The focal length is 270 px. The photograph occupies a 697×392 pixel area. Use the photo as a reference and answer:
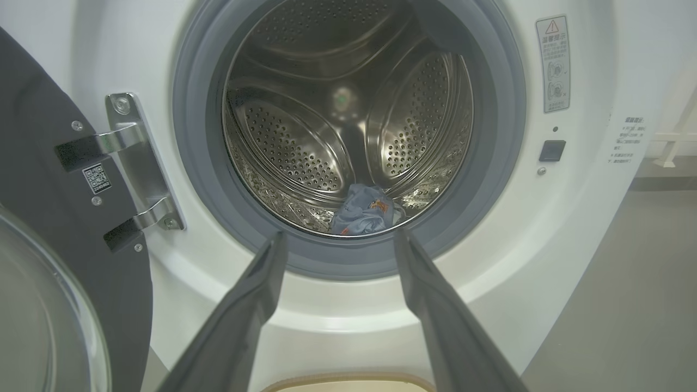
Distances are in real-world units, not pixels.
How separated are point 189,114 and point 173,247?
0.158 metres

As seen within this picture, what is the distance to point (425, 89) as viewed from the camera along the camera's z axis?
572 millimetres

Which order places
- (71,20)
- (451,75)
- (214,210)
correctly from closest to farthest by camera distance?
(71,20), (214,210), (451,75)

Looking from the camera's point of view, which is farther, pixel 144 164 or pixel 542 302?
pixel 542 302

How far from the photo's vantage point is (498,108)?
24.1cm

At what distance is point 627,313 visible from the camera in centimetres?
58.1

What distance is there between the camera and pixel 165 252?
297 millimetres

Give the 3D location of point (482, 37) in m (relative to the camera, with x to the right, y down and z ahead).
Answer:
(0.109, -0.123, 0.212)

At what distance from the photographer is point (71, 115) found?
18.2cm

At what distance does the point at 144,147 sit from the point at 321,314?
0.276m

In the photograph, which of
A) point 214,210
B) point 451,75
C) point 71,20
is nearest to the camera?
point 71,20

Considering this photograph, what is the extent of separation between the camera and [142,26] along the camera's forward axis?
20.0cm

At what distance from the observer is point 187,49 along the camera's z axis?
0.208 meters

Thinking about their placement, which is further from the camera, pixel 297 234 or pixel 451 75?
pixel 451 75

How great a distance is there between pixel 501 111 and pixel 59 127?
34.5cm

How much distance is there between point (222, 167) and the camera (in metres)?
0.283

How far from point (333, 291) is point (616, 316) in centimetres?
69.1

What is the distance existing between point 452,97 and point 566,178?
35.1 centimetres

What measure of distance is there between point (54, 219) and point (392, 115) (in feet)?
1.829

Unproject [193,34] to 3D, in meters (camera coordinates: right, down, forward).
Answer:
(-0.118, -0.120, 0.203)

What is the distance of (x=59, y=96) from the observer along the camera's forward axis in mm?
173

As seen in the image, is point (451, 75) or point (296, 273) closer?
point (296, 273)

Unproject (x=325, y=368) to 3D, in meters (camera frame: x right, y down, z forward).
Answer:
(-0.031, 0.263, 0.394)
